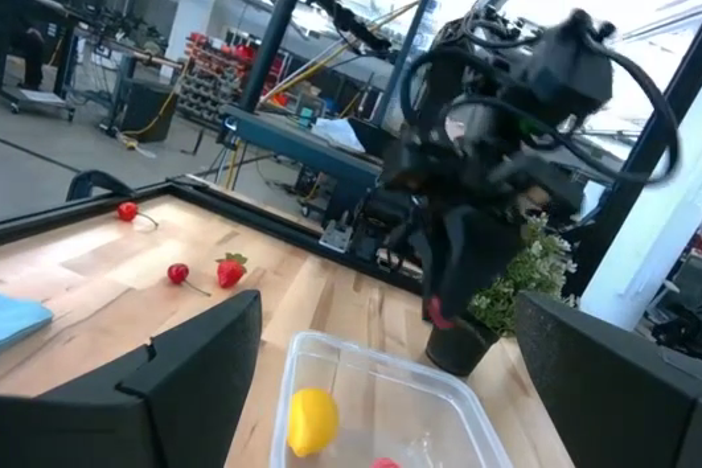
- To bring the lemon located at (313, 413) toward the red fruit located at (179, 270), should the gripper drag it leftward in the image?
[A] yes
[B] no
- A
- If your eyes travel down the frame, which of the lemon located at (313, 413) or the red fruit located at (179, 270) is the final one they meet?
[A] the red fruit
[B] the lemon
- B
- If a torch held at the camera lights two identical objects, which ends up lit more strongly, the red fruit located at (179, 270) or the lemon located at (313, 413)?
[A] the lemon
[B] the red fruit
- A
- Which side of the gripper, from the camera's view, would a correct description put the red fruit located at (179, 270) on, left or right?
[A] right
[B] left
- B
